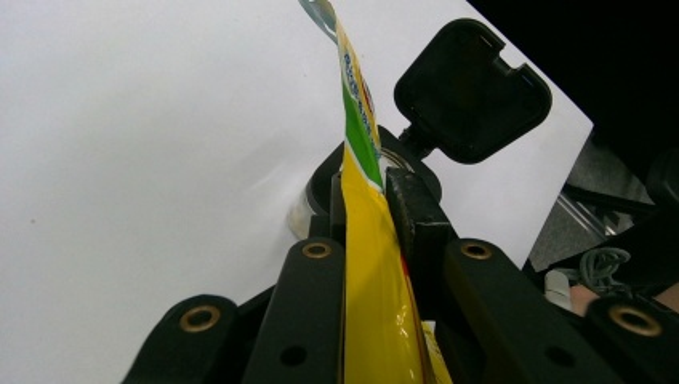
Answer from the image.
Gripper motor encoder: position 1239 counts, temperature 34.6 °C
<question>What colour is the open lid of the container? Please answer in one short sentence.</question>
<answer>The open lid is black.</answer>
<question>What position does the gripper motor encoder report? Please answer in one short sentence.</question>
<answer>The gripper motor encoder reports a position of 1239 counts.</answer>
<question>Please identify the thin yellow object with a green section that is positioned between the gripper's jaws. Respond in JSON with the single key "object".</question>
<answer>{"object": "bag"}</answer>
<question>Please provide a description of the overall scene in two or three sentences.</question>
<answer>A black gripper holds a thin yellow and green bag above a white surface. Behind the bag is a container with its black lid open. Beyond the edge of the white surface, a dark area and a coiled cable are visible on the right.</answer>
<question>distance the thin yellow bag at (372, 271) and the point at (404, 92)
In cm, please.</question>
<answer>approx. 16.1 cm</answer>
